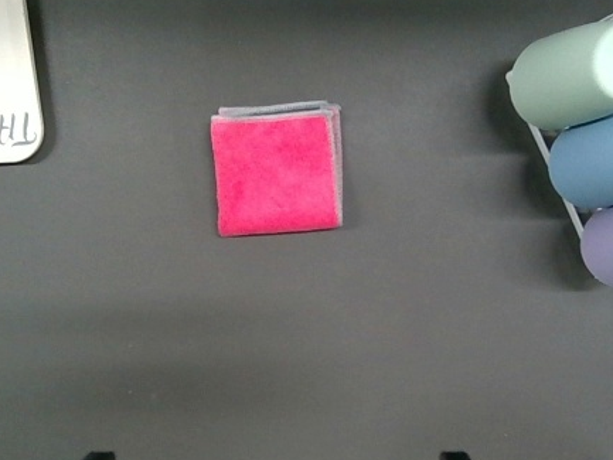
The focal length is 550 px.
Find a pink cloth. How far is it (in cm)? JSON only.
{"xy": [276, 154], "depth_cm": 51.3}
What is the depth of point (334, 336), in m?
0.567
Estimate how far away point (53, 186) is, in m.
0.545
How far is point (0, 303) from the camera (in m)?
0.571
